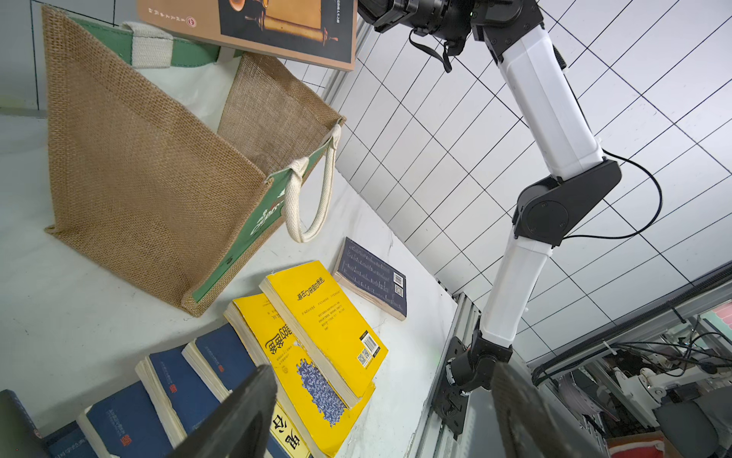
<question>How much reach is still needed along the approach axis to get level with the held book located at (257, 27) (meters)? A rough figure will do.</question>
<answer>The held book located at (257, 27) is 0.28 meters ahead.</answer>
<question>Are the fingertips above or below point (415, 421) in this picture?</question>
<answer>The fingertips appear above point (415, 421) in the picture.</answer>
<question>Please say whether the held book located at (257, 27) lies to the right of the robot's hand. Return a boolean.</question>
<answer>false</answer>
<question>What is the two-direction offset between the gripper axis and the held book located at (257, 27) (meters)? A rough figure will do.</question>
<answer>The in-plane displacement from the gripper axis to the held book located at (257, 27) amounts to 0.13 meters to the left and 0.15 meters up.</answer>
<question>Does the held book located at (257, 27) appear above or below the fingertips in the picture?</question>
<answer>In the picture, the held book located at (257, 27) is above the fingertips.</answer>
